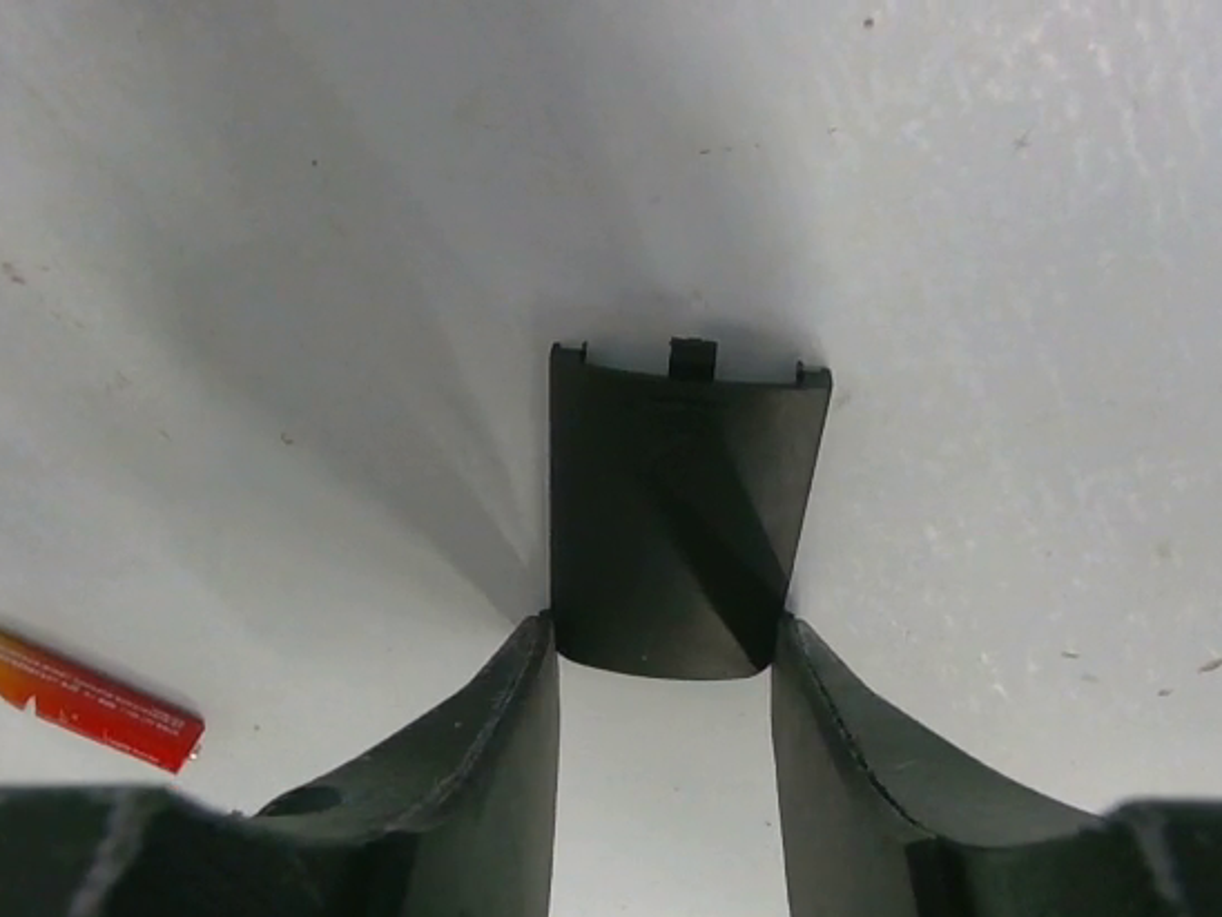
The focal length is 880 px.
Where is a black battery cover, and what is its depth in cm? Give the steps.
Position in the image: (681, 503)
Endpoints: (549, 509), (803, 509)
Apparent span = 803 - 549 = 254 px
Real span ~ 3.8 cm
Distance from the camera = focal length * real span / apparent span = 880 * 3.8 / 254 = 13.2 cm
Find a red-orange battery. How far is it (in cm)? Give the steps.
Position in the image: (79, 697)
Endpoints: (60, 725), (86, 664)
Apparent span = sqrt((86 - 60)**2 + (725 - 664)**2) = 66 px
Real span ~ 1.2 cm
Distance from the camera = focal length * real span / apparent span = 880 * 1.2 / 66 = 16.0 cm
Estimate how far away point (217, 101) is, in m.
0.102
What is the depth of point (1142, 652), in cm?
14.7
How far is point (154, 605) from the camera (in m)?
0.152
